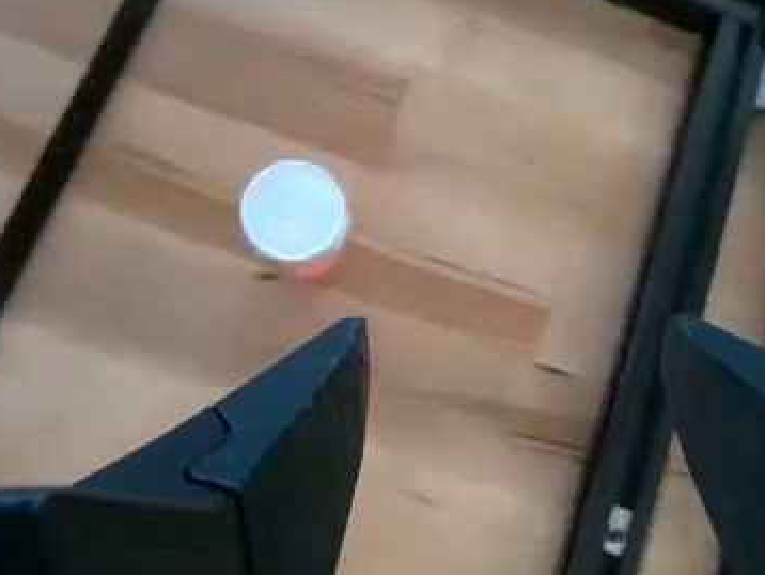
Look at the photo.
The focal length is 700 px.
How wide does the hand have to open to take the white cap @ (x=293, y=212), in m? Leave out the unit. 0.027
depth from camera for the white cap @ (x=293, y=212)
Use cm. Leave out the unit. 18.0
